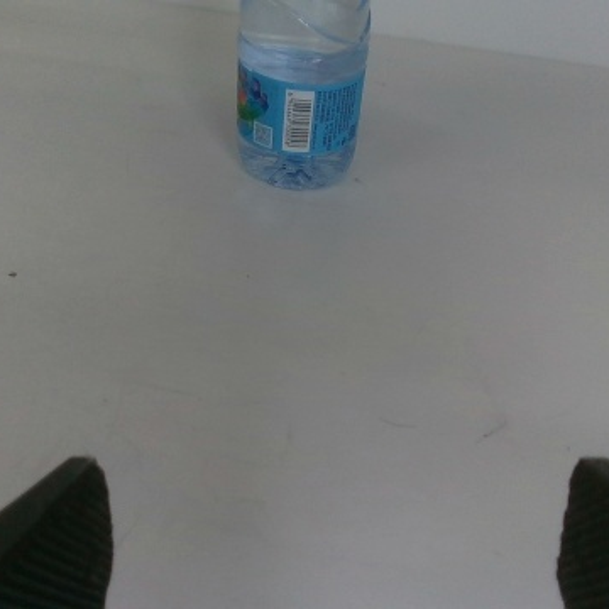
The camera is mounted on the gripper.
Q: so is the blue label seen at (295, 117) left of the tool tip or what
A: Yes
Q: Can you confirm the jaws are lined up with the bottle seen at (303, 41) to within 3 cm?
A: No
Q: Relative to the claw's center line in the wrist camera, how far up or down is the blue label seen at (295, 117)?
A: Up by 2.7 cm
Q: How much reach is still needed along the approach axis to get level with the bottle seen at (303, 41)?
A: 28.0 cm
